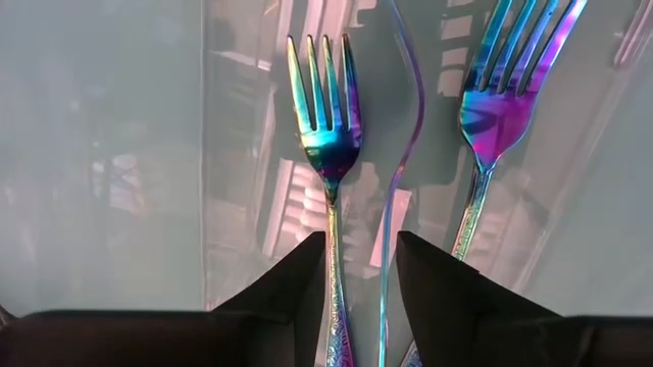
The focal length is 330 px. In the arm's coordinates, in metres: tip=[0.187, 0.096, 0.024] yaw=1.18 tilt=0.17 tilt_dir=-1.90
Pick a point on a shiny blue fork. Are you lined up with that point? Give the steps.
Shiny blue fork: pixel (329, 143)
Where the gripper would land: (366, 207)
Error right in the picture ≈ -0.013 m
Error up in the picture ≈ 0.029 m
Picture right, in the arm's axes = (cos(yaw), sin(yaw)) = (cos(1.18), sin(1.18)) = (0.381, 0.925)
Picture up, in the arm's axes = (-sin(yaw), cos(yaw)) = (-0.925, 0.381)
Move = error right × picture right + error up × picture up = -0.013 × (0.381, 0.925) + 0.029 × (-0.925, 0.381) = (-0.032, -0.001) m
Target = tip + move = (0.187, 0.096) + (-0.032, -0.001) = (0.155, 0.095) m
Length of the move = √((-0.032)² + (-0.001)²) = 0.032 m
Lined up (within 0.02 m)? 0.032 ≥ 0.02, so no
